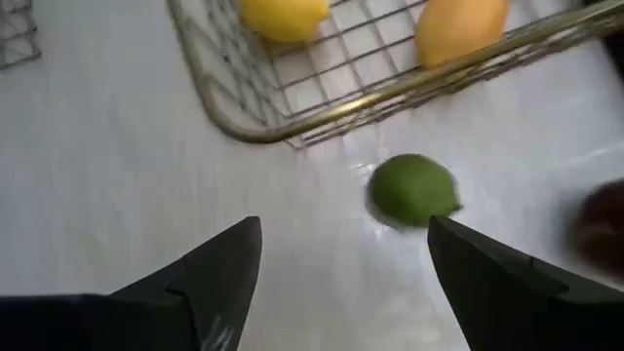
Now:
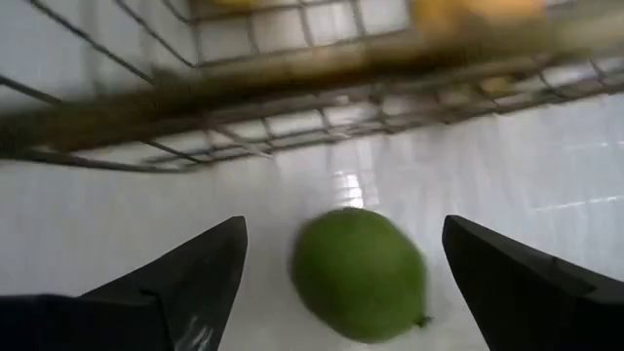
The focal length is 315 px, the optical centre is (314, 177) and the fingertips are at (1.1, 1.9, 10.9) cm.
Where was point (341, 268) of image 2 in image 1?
[404, 185]
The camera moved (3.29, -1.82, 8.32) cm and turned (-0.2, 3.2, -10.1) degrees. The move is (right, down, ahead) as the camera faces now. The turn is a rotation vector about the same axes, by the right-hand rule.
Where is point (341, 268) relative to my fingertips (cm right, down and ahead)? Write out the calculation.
In image 1: (404, 185)
Lens distortion: small
Corrected for the turn = (404, 185) rotated by (0.2, -3.2, 10.1) degrees = (383, 198)
Disparity in y = 198 - 268 = -70 px
Pixels from centre = 198 - 177 = 21 px
Depth = (focal length * move down - pixels from centre * move ahead) / disparity = (315 * (-1.82) - 21 * 8.32) / (-70) = (-573.3 - 174.72) / (-70) = -748.02 / (-70) = 10.7 cm
Right of the camera = (x - centre x) * depth / focal length = (341 - 314) * 10.7 / 315 = 0.9 cm
Down from the camera = (y - centre y) * depth / focal length = (268 - 177) * 10.7 / 315 = 3.1 cm
From the fingertips = (right, down, depth) - fingertips = (0.9, 3.1, 10.7) - (1.1, 1.9, 10.9) = (-0.2, 1.2, -0.2) cm
Between the fingers? maybe
